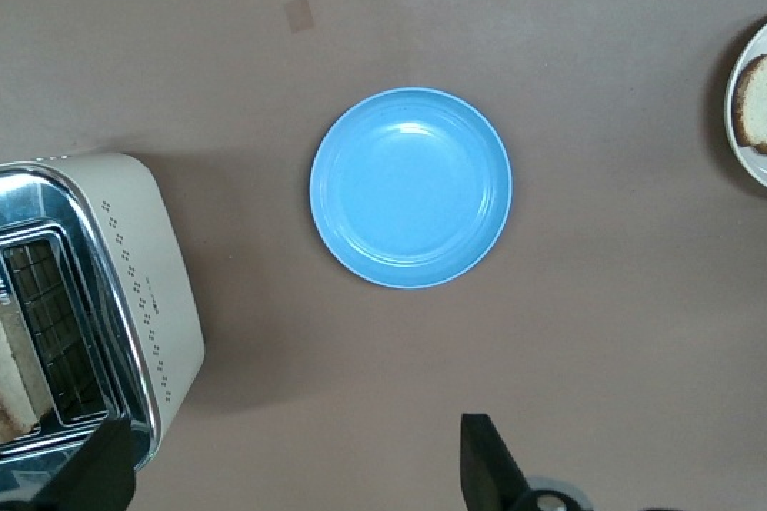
> Suppose a grasp at the current spot misses the toaster. Seen from the camera, which side of the toaster did the empty grasp land on, right or left?
[a] right
[b] left
[a] right
> Is the gripper's horizontal pixel coordinate larger or smaller than the toaster's, when x is measured from the right edge of the camera image?
[a] smaller
[b] larger
[a] smaller
